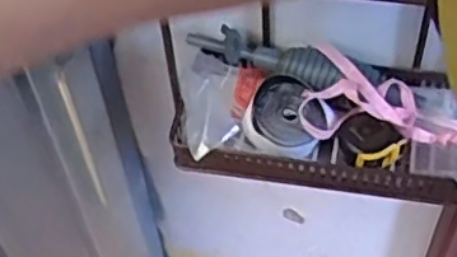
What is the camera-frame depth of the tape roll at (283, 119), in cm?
81.5
